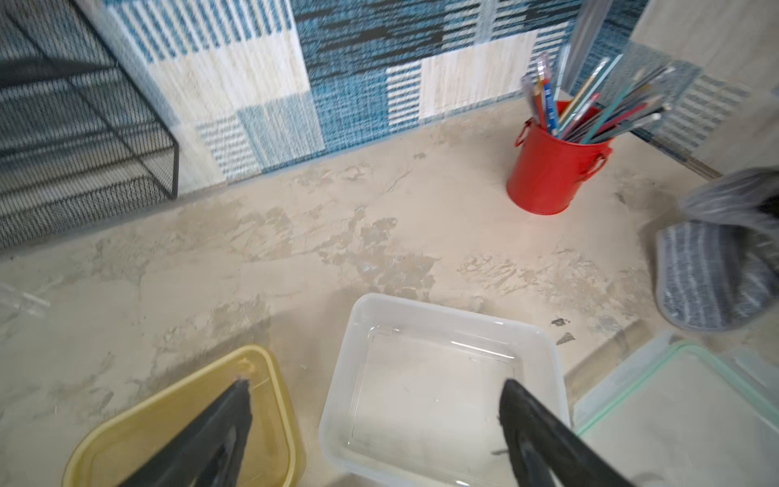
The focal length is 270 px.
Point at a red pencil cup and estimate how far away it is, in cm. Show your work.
Pixel: (556, 164)
Opposite edges: (544, 214), (565, 141)
Apparent span = √((565 − 544)² + (214 − 141)²) = 76 px
Real span ≈ 10.6 cm
Distance from the camera = focal length × real span / apparent span = 270 × 10.6 / 76 = 37.7 cm
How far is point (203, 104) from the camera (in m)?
0.422
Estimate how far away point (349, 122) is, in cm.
53.0
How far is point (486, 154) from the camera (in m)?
0.493
